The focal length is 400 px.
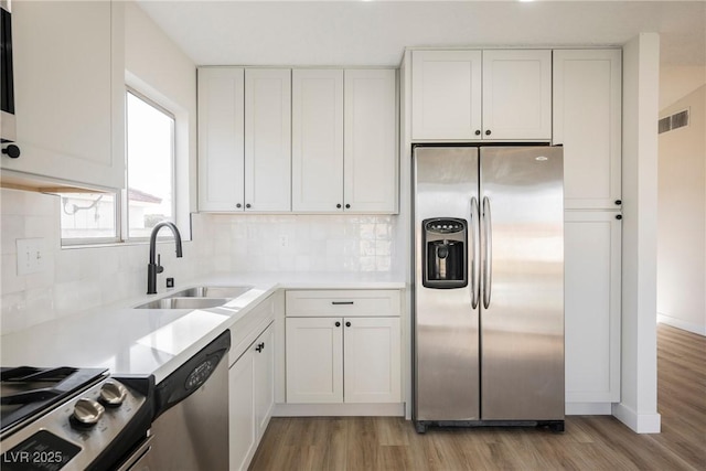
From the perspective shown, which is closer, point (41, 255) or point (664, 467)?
point (41, 255)

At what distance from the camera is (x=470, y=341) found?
8.14 feet

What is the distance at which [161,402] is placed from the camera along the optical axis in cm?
104

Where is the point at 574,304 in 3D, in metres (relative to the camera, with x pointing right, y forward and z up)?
(1.48, 2.66, -0.46)

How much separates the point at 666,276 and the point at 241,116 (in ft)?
18.8

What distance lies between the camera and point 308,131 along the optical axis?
2938mm

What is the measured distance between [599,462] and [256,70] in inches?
129

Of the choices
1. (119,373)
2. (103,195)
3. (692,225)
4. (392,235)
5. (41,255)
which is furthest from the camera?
(692,225)

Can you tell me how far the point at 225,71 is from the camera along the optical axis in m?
2.90

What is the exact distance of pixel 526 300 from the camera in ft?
8.13

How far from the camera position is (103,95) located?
134cm

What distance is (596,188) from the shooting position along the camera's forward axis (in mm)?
2648

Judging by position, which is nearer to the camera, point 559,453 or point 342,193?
point 559,453

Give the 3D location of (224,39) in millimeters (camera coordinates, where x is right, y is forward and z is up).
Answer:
(-807, 2504, 1232)

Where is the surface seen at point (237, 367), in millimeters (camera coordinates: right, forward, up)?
(-531, 1836, -609)

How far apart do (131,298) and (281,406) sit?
4.25 feet

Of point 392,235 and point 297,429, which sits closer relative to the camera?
point 297,429

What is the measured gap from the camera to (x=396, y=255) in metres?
3.20

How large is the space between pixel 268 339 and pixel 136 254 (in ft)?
2.95

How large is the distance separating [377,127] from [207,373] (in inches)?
83.9

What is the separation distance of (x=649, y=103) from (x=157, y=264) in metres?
3.14

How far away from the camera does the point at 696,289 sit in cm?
484

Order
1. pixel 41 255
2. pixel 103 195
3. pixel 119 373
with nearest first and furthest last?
pixel 119 373, pixel 41 255, pixel 103 195
